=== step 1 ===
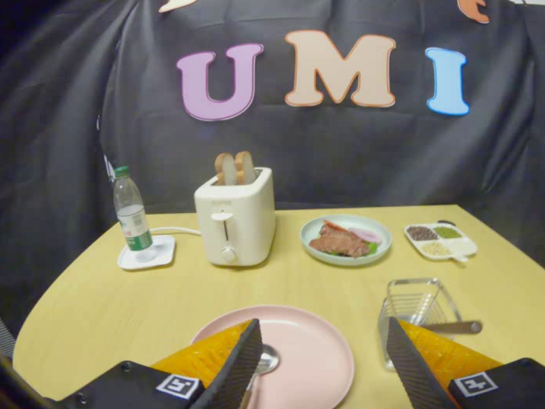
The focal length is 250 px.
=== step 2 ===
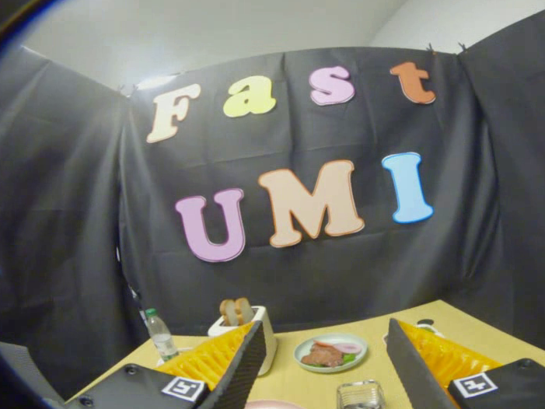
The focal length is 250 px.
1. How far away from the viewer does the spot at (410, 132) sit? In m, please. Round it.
0.85m
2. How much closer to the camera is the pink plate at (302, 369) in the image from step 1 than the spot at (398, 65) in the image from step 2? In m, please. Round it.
0.64m
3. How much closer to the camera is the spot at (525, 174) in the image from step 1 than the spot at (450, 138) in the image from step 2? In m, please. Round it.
0.21m
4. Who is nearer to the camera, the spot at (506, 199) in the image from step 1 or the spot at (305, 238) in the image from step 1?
the spot at (305, 238) in the image from step 1
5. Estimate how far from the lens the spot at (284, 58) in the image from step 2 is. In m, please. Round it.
0.98m
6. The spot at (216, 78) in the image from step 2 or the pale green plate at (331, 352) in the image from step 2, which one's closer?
the pale green plate at (331, 352) in the image from step 2
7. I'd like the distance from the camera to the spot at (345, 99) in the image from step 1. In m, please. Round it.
0.69m
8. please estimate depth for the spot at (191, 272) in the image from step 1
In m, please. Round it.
0.47m
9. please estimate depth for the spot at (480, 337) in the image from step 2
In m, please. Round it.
0.39m
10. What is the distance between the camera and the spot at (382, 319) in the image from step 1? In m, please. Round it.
0.27m
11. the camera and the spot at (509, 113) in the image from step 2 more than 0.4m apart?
yes
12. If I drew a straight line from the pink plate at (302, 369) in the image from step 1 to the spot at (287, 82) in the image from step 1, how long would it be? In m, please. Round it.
0.79m
